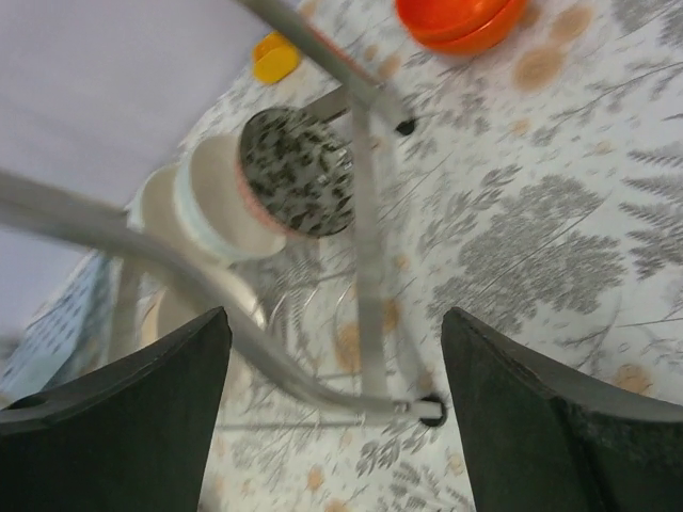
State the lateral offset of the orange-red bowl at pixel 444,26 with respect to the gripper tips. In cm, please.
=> Approximately 9.3 cm right.
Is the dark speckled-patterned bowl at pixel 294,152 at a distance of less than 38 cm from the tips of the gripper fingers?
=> Yes.
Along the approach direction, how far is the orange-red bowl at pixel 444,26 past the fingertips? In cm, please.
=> Approximately 32.7 cm.
